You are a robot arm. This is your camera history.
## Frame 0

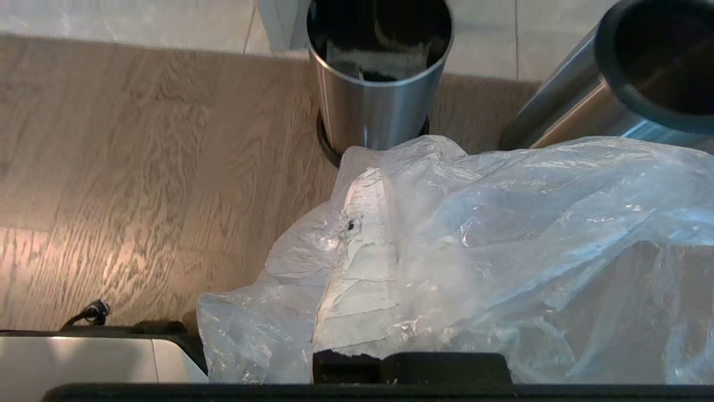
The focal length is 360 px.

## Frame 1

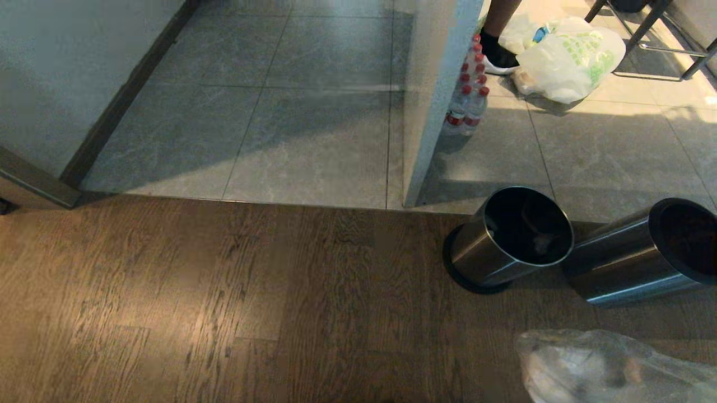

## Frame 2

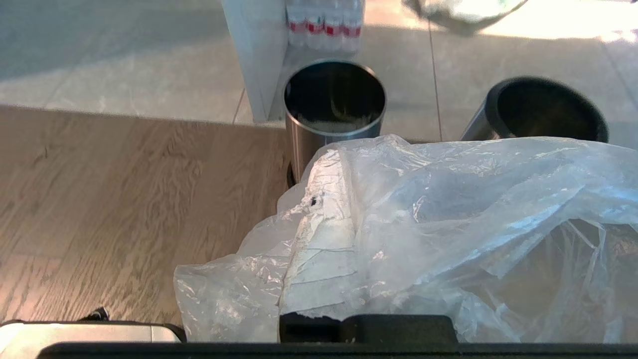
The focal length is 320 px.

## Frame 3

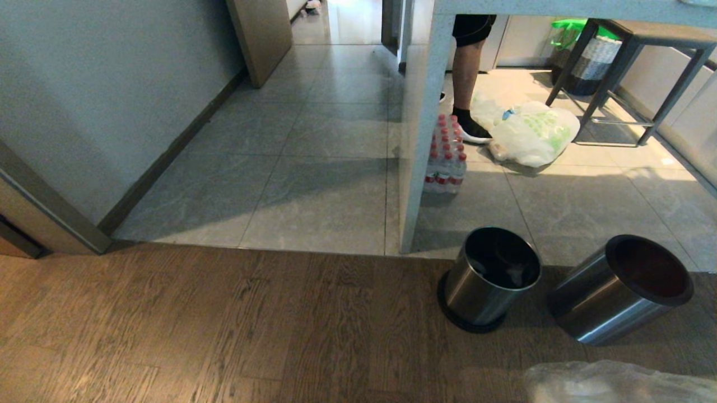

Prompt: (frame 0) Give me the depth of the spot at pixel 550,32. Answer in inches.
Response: 33.3

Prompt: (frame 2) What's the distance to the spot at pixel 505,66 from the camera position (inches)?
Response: 44.3

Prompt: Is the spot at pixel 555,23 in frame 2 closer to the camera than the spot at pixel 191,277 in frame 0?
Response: No.

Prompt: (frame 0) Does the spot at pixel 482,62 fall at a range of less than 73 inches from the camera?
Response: Yes.

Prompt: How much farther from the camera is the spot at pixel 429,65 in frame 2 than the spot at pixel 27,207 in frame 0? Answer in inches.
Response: 15.3

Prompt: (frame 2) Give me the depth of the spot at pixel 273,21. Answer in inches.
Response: 36.9

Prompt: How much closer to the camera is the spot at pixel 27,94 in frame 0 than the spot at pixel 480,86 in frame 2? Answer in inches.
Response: 10.4

